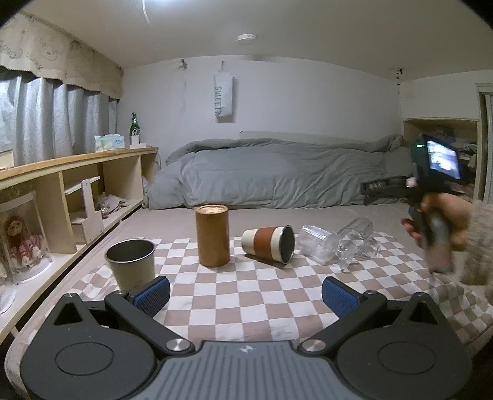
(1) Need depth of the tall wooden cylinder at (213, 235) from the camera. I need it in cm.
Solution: Along the camera's viewing axis, the tall wooden cylinder at (213, 235) is 46.2cm out.
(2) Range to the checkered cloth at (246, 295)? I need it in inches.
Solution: Relative to the camera, the checkered cloth at (246, 295) sits at a depth of 15.2in.
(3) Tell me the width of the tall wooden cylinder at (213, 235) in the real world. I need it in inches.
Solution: The width of the tall wooden cylinder at (213, 235) is 2.6in.
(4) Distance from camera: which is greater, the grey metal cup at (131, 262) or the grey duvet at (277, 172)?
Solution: Of the two, the grey metal cup at (131, 262) and the grey duvet at (277, 172), the farther is the grey duvet.
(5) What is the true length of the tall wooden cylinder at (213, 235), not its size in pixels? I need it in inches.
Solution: Taking its longest dimension, the tall wooden cylinder at (213, 235) measures about 5.2in.
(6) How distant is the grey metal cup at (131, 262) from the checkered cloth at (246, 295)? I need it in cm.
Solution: The checkered cloth at (246, 295) and the grey metal cup at (131, 262) are 20.0cm apart.
